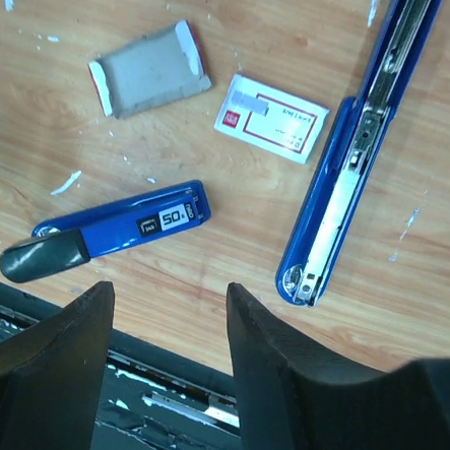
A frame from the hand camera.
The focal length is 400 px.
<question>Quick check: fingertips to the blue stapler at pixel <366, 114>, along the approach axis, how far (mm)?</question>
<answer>Around 135 millimeters.</answer>
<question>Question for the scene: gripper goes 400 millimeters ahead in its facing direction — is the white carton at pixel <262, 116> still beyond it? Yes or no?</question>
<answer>No.</answer>
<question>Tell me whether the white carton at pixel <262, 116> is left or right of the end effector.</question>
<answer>Right.</answer>
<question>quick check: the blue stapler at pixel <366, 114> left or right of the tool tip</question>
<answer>Right.</answer>
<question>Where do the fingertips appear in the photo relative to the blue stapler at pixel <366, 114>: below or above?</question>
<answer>Below.</answer>
